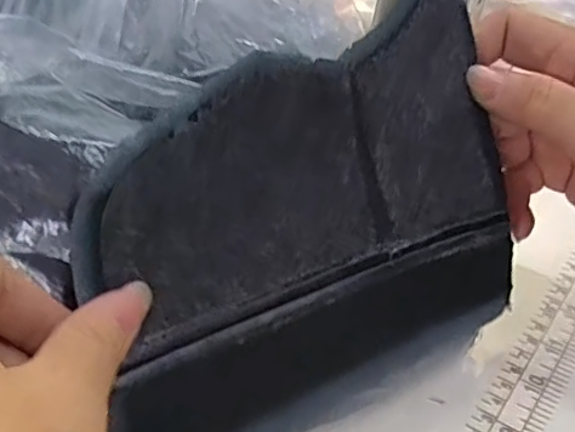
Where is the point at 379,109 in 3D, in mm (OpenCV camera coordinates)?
(33, -38, 243)

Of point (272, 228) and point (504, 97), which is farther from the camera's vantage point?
point (504, 97)

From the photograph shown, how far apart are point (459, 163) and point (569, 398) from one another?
0.359 feet

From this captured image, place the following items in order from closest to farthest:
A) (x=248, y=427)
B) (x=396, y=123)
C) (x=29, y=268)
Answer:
(x=29, y=268) → (x=248, y=427) → (x=396, y=123)

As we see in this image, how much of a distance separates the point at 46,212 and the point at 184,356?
5.8 cm

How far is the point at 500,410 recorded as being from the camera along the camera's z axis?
0.883ft

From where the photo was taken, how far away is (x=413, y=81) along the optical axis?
252 millimetres

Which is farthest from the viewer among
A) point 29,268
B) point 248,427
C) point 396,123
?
point 396,123

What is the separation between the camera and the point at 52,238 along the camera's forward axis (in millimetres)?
199

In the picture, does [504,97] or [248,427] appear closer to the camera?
[248,427]

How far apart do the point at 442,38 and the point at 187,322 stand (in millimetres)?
143

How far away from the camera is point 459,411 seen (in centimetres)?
26.9

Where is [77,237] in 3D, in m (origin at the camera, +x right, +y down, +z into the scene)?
(-0.061, 0.006, 0.201)

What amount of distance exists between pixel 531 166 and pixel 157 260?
6.63 inches

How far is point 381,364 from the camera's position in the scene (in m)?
0.246

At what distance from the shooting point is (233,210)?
21.8 centimetres

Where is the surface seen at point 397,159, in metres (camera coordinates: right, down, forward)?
(0.039, -0.020, 0.244)

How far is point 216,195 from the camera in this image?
216 mm

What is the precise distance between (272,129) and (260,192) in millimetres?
21

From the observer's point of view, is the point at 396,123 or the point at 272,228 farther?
the point at 396,123

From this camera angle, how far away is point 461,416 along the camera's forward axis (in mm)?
267

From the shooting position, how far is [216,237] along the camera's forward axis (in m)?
0.215
